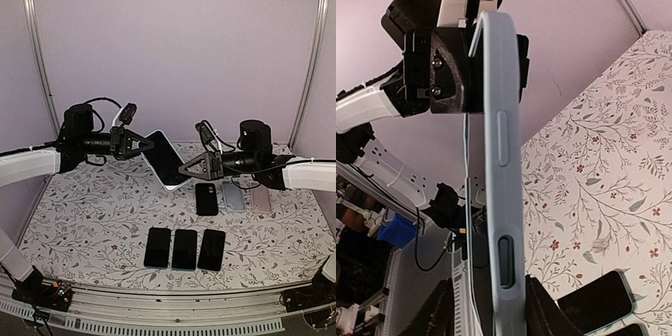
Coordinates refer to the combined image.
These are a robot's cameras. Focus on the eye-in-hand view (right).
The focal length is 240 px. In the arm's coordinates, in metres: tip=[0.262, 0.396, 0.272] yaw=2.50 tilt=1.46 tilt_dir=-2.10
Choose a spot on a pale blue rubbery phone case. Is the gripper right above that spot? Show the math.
Pale blue rubbery phone case: pixel (500, 176)
Where the gripper would land: (636, 335)
Offset right in the picture ~ 0.039 m (measured parallel to the ground, though from here the point appears left of the landing spot)
Offset up in the picture ~ 0.013 m
Picture right, in the arm's axes = (cos(yaw), sin(yaw)) = (cos(2.50), sin(2.50)) = (-0.801, 0.598)
Picture up, in the arm's axes = (-sin(yaw), cos(yaw)) = (-0.598, -0.801)
Move = offset right * picture right + offset up * picture up = 0.039 * (-0.801, 0.598) + 0.013 * (-0.598, -0.801) = (-0.039, 0.013) m
New position = tip + move = (0.262, 0.396) + (-0.039, 0.013) = (0.223, 0.409) m
Distance to move = sqrt((-0.039)**2 + 0.013**2) = 0.041 m
Lined up (within 0.02 m)? 0.041 >= 0.02, so no
